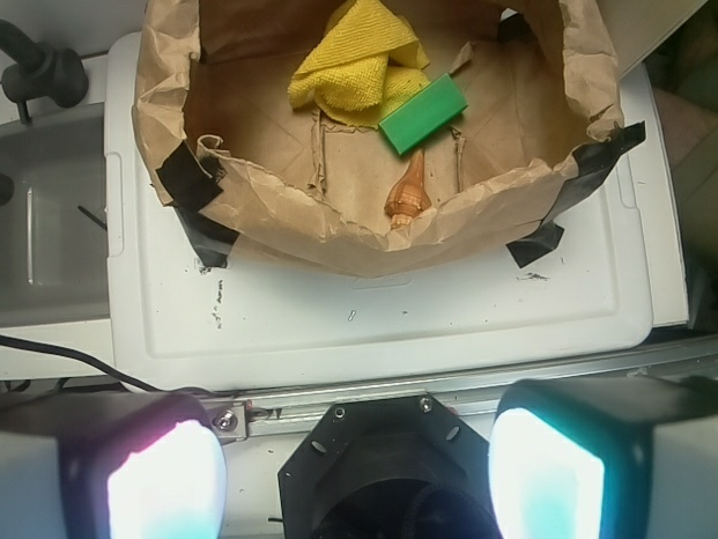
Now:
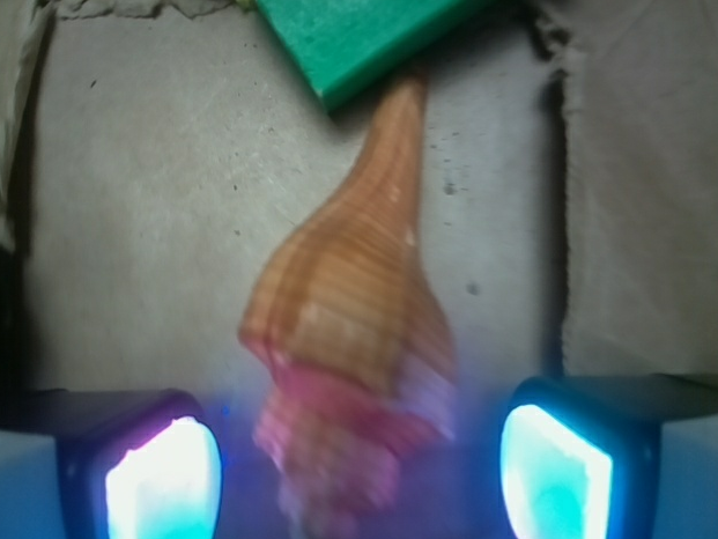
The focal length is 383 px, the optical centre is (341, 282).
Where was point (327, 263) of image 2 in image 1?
[405, 187]
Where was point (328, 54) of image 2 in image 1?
[402, 145]
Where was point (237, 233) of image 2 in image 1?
[379, 187]
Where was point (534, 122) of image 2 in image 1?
[453, 156]
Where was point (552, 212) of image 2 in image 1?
[458, 179]
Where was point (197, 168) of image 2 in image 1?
[368, 171]
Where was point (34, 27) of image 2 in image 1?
[320, 133]
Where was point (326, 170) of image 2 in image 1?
[400, 171]
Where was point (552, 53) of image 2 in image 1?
[458, 137]
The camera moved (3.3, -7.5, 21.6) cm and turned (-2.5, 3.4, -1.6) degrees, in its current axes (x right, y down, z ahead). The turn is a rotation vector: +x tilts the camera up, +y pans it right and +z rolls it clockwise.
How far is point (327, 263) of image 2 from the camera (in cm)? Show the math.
In image 1: (405, 187)
Lens distortion: small
Without the rotation = (405, 187) rotated by (2.5, -3.4, 1.6) degrees = (385, 171)
Parallax in y = 171 - 263 = -92 px
Pixels from centre = 171 - 282 = -111 px
Depth = (focal length * move down - pixels from centre * move ahead) / parallax = (383 * (-7.5) - (-111) * 21.6) / (-92) = (-2872.5 - (-2397.6)) / (-92) = -474.9 / (-92) = 5.2 cm
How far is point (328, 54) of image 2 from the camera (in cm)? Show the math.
In image 1: (402, 145)
Lens distortion: small
Without the rotation = (402, 145) rotated by (2.5, -3.4, 1.6) degrees = (384, 128)
Parallax in y = 128 - 54 = 74 px
Pixels from centre = 128 - 282 = -154 px
Depth = (focal length * move down - pixels from centre * move ahead) / parallax = (383 * (-7.5) - (-154) * 21.6) / 74 = (-2872.5 - (-3326.4)) / 74 = 453.9 / 74 = 6.1 cm
